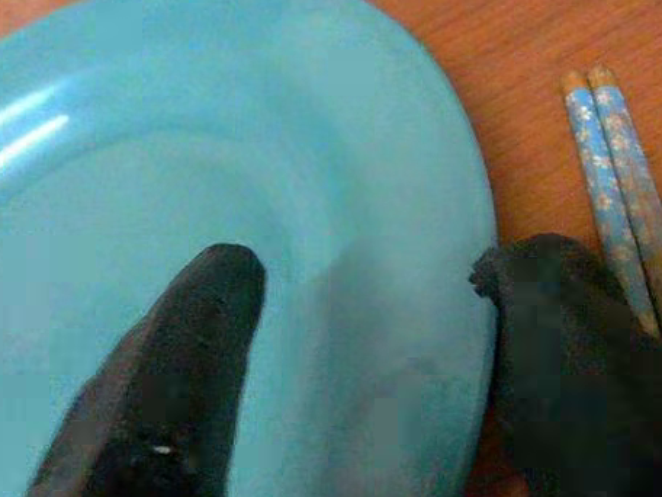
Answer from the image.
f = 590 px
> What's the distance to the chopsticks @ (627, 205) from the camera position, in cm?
12.8 centimeters
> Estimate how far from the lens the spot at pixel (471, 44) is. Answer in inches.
6.7 inches
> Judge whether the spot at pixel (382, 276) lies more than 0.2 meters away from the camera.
no
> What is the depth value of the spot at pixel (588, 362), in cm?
6.9 centimeters
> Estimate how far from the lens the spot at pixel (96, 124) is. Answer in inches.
7.7 inches
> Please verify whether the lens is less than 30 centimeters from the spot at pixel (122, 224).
yes
